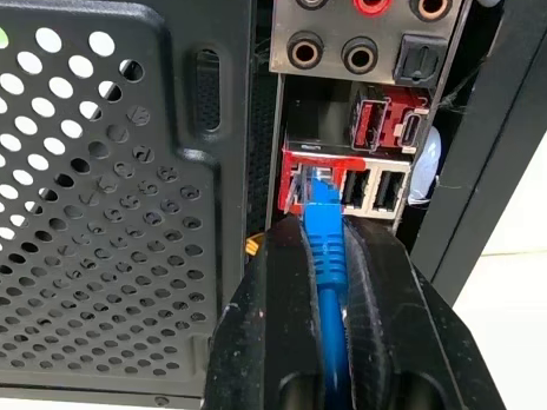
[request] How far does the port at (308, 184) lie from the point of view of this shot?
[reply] Approx. 4.4 inches
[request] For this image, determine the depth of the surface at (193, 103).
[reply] Approx. 4.0 inches
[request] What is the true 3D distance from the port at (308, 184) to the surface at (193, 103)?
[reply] Approx. 1.3 inches
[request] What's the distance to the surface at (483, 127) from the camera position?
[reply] Approx. 4.1 inches
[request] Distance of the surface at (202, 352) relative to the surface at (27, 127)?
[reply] Approx. 3.9 inches
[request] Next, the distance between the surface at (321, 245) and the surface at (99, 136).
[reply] Approx. 2.2 inches
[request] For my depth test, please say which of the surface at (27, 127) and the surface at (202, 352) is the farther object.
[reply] The surface at (202, 352)
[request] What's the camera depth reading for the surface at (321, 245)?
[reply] Approx. 3.7 inches
